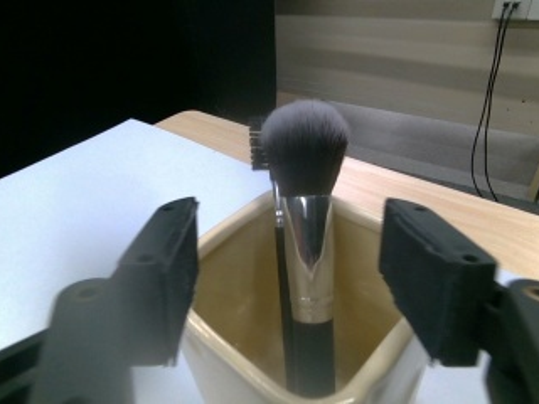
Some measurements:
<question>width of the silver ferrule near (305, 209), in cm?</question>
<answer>1.8 cm</answer>
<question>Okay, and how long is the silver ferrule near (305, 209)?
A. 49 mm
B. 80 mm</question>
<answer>A</answer>
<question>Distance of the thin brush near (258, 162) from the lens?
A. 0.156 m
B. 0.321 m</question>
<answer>A</answer>
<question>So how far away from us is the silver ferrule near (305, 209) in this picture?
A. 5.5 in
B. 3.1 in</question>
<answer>A</answer>
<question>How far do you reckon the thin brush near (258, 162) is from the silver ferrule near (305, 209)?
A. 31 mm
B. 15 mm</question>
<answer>A</answer>
